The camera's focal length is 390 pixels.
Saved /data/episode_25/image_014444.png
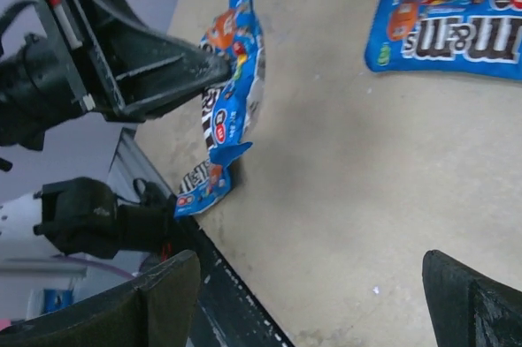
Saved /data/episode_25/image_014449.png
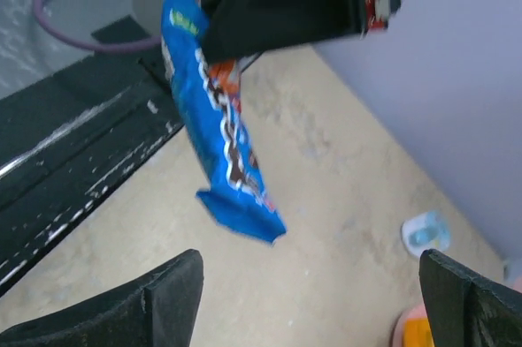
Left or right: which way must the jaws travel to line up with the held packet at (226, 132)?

left

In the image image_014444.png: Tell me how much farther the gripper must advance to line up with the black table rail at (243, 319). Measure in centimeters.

~8.8 centimetres

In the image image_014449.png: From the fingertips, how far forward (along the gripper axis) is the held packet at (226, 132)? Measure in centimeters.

~5.3 centimetres

